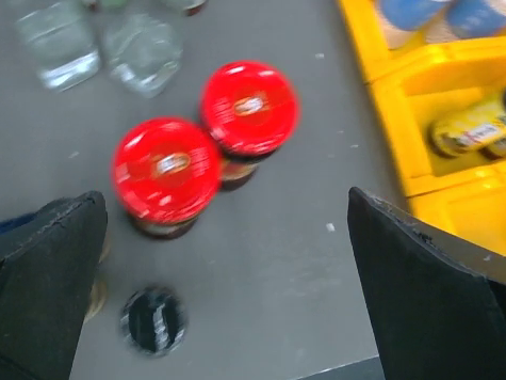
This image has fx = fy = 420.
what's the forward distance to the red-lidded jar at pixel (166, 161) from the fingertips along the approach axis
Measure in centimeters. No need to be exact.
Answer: 7 cm
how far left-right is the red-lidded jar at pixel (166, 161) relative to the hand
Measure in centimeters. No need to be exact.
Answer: Left: 4 cm
